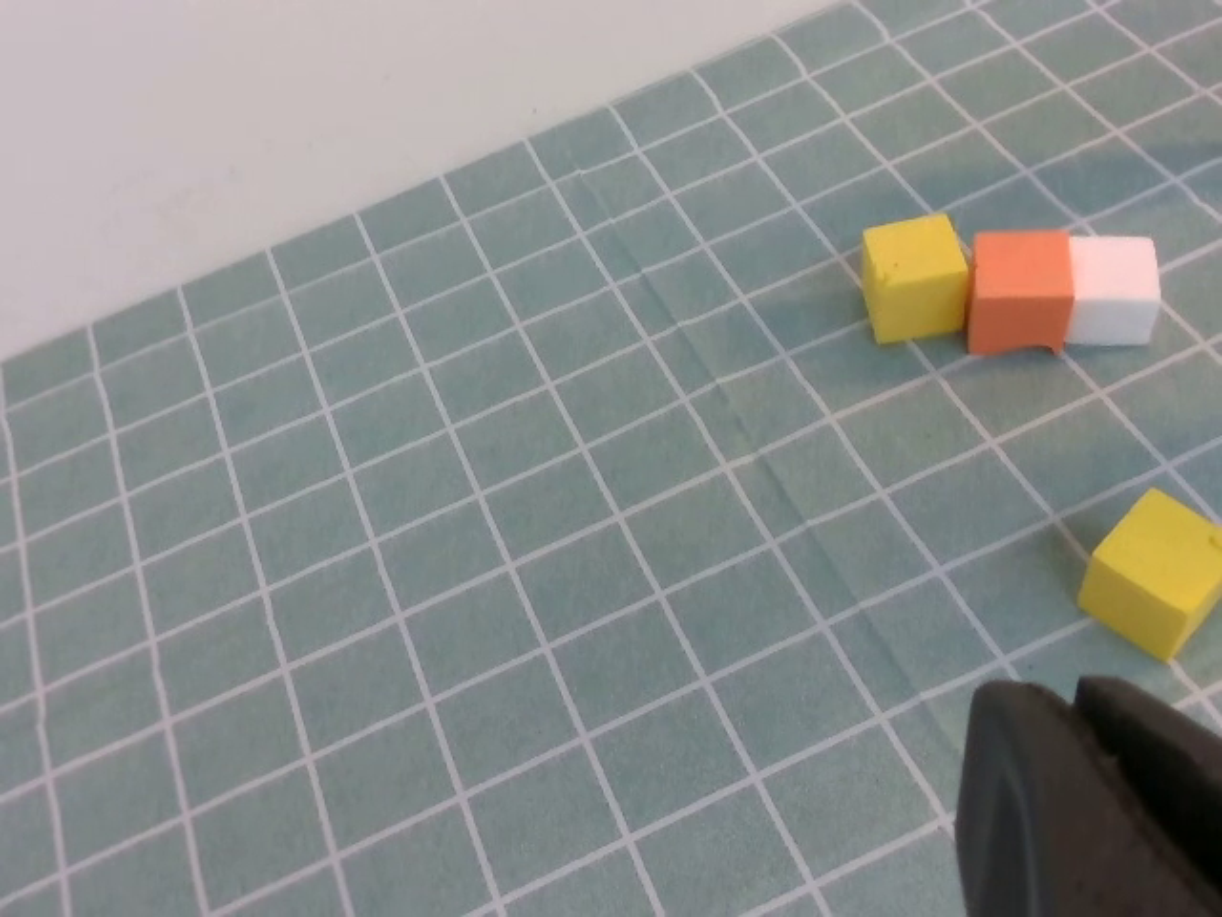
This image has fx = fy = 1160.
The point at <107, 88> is 11.6 centimetres above the work surface.
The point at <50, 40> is 14.6 centimetres above the work surface.
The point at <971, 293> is 3.5 centimetres above the work surface.
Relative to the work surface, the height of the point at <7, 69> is 14.1 centimetres.
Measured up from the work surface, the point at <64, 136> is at 10.2 centimetres.
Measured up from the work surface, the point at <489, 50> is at 5.8 centimetres.
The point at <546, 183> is 0.0 centimetres above the work surface.
